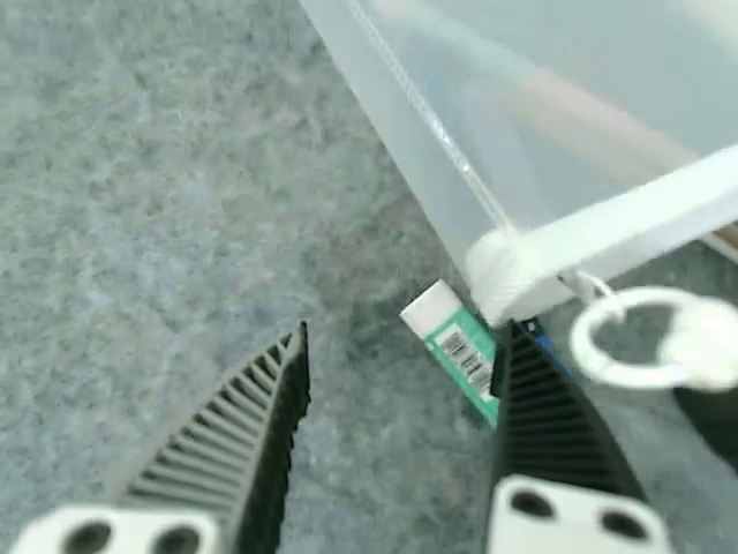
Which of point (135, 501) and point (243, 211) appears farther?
point (243, 211)

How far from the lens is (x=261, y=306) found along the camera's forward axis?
188 millimetres

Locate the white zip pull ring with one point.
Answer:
(629, 341)

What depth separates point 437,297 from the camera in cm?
17.6

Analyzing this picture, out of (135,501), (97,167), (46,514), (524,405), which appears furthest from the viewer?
(97,167)

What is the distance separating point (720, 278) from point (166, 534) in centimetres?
21.3

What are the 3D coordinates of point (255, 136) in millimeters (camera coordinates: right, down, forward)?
(-43, -54, 199)

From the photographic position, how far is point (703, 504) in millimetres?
186

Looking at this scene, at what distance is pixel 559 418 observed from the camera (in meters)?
0.095

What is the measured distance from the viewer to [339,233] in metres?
0.194

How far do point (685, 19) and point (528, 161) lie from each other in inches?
3.68

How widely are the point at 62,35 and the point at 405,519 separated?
222 mm

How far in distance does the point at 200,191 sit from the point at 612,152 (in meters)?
0.158

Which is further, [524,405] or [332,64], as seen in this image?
[332,64]

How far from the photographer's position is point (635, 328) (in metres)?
0.197

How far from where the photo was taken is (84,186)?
19.3 centimetres

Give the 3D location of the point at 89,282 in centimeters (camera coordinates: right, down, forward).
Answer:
(-10.0, 0.1, 18.7)

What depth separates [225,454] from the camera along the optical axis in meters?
0.088

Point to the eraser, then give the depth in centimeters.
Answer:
(450, 341), 17.6 centimeters
